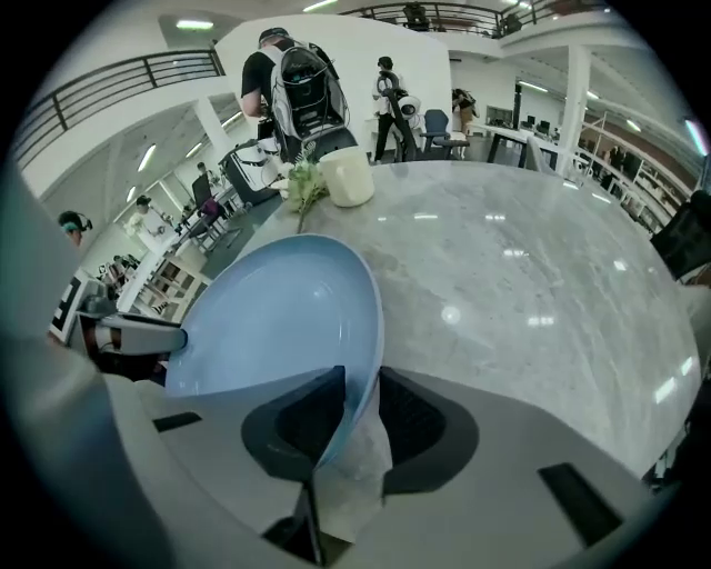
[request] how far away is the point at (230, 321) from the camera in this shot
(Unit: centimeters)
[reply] approx. 16.8 cm
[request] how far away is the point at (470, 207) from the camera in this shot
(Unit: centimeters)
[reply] approx. 23.5 cm
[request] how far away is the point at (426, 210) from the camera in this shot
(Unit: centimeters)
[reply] approx. 24.9 cm
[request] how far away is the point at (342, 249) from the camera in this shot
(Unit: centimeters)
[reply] approx. 15.0 cm
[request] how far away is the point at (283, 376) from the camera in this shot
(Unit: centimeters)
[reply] approx. 13.7 cm
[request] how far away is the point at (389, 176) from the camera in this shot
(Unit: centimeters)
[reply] approx. 35.6 cm
